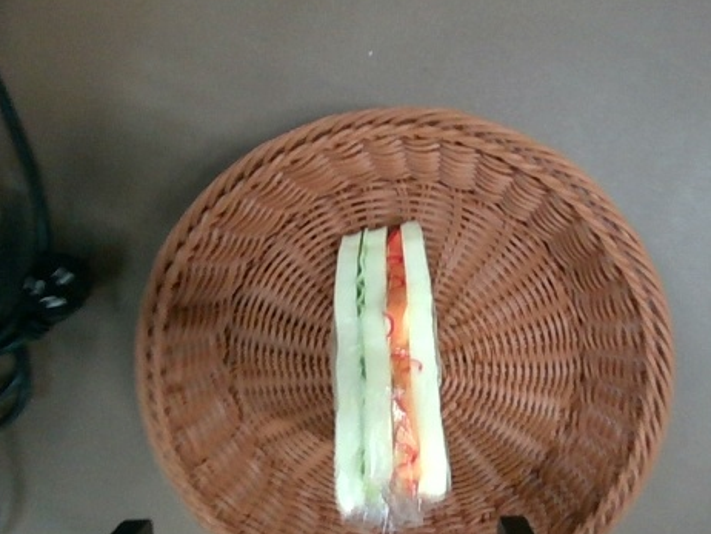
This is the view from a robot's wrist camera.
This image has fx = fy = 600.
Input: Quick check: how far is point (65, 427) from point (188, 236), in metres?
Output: Somewhere around 0.183 metres.
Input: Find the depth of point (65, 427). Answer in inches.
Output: I'd estimate 16.0 inches.
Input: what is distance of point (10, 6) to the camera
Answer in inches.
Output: Its depth is about 14.2 inches.
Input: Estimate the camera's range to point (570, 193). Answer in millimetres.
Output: I'd estimate 290 millimetres.
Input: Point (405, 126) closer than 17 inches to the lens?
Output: Yep
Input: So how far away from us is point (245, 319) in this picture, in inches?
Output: Depth: 14.4 inches.
